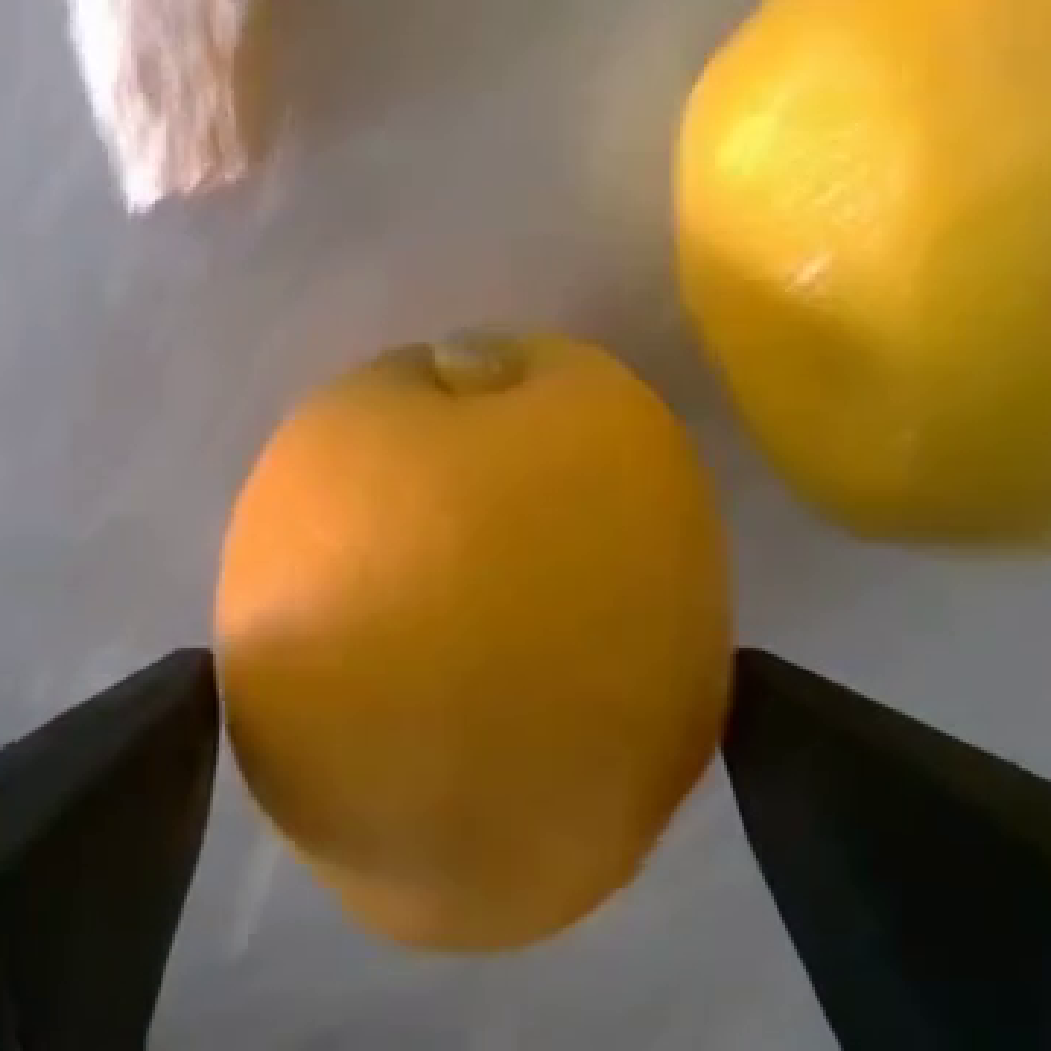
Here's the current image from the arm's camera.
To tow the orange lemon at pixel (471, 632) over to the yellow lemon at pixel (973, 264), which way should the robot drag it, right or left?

right

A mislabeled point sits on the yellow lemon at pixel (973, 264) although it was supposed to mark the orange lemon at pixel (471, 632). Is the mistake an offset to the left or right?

right

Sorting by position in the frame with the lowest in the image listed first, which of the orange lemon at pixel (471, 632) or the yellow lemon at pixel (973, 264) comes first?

the orange lemon

